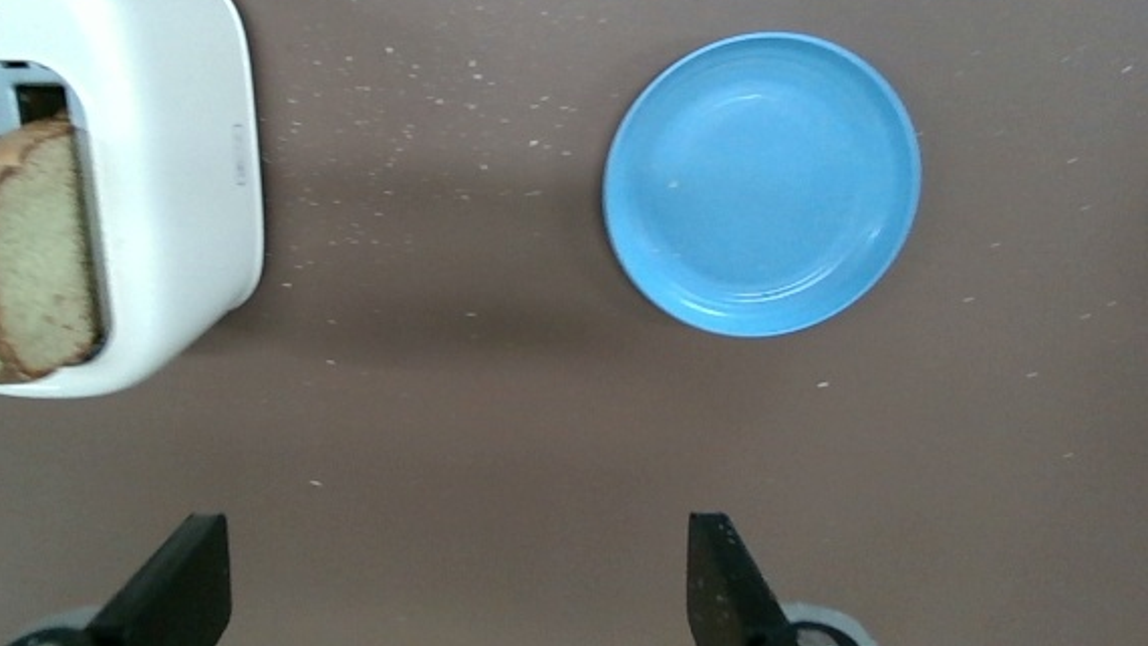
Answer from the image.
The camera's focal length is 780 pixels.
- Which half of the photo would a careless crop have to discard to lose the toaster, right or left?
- left
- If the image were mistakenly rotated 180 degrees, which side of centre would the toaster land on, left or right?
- right
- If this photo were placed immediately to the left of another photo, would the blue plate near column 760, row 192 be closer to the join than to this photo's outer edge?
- yes
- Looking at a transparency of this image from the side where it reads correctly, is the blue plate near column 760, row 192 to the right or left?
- right
